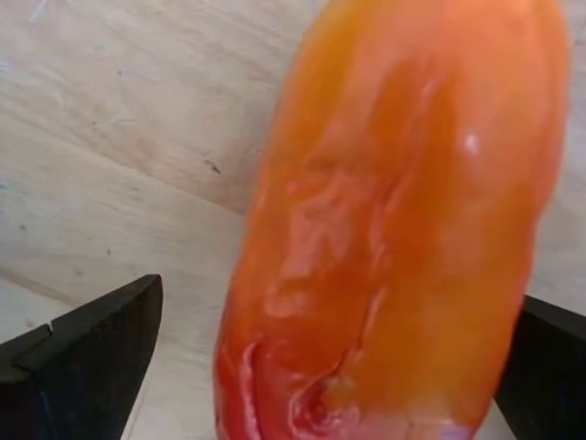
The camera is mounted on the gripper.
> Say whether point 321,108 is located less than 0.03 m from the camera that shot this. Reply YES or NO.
NO.
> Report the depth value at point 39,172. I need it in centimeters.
Roughly 11.1 cm from the viewpoint.
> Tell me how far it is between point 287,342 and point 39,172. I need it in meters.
It comes to 0.094 m.
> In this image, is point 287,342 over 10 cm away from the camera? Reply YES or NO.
NO.
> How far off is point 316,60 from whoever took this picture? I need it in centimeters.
It's about 6.4 cm away.
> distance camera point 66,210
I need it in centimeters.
Roughly 11.3 cm.
